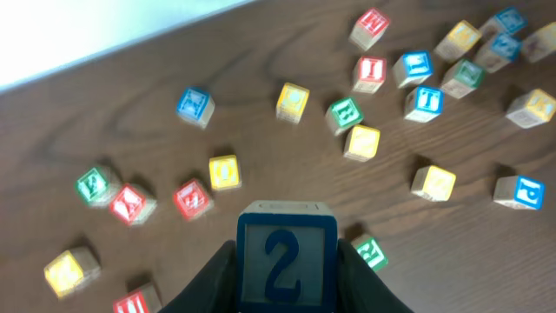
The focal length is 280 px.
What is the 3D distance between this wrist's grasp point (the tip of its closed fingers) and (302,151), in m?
0.250

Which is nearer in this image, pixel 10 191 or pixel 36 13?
pixel 36 13

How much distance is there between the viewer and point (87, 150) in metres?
0.336

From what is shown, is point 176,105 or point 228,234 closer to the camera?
point 228,234

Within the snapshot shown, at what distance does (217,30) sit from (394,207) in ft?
1.028

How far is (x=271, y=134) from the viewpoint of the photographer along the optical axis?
0.343 m

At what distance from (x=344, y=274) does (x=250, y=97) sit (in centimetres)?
30.2

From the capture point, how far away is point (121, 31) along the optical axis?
0.344 metres

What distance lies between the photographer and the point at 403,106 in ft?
1.159

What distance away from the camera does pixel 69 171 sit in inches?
13.04

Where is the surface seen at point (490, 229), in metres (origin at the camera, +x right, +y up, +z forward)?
(0.246, -0.084, 0.326)

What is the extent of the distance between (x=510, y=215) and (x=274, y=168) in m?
0.284

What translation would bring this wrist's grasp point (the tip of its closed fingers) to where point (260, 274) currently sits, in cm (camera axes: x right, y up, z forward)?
(-0.5, 0.0, -1.4)

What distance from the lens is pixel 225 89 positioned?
1.156 feet

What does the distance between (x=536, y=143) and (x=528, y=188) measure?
81 mm

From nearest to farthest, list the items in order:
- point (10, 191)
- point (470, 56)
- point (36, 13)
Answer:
point (36, 13) → point (10, 191) → point (470, 56)

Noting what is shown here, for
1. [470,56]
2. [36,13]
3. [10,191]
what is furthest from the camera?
[470,56]

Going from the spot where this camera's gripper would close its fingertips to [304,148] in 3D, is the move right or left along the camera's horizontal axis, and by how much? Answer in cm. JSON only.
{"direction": "right", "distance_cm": 3.0}

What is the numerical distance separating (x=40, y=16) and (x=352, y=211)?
15.42 inches

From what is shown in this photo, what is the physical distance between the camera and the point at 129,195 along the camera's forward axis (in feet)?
0.975

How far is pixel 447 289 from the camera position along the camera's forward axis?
31.3 cm

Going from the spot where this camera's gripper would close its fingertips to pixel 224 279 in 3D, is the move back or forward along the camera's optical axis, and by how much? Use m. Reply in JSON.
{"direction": "back", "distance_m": 0.021}

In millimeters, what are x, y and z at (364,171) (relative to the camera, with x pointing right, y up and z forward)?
(100, -17, 337)

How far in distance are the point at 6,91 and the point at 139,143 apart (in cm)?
18.4

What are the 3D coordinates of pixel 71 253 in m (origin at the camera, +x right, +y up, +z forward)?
(-0.216, -0.099, 0.289)

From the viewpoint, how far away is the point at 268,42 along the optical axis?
0.366 meters
